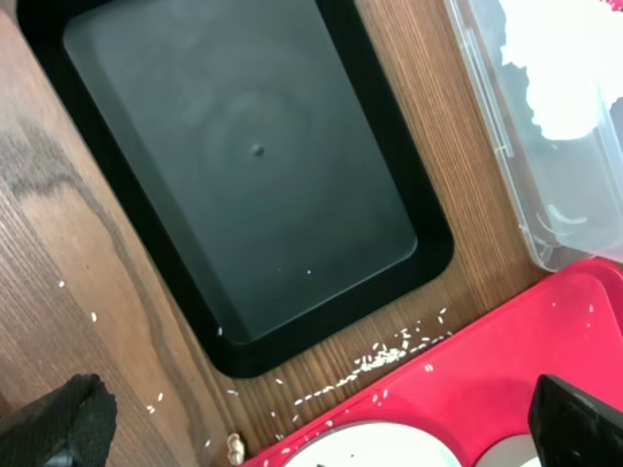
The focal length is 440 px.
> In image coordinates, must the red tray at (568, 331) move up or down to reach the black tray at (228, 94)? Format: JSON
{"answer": "up"}
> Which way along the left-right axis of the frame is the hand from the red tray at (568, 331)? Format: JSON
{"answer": "left"}
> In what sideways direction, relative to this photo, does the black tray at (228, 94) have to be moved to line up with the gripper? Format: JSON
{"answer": "right"}
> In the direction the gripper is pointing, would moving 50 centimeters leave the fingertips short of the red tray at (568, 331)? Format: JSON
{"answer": false}
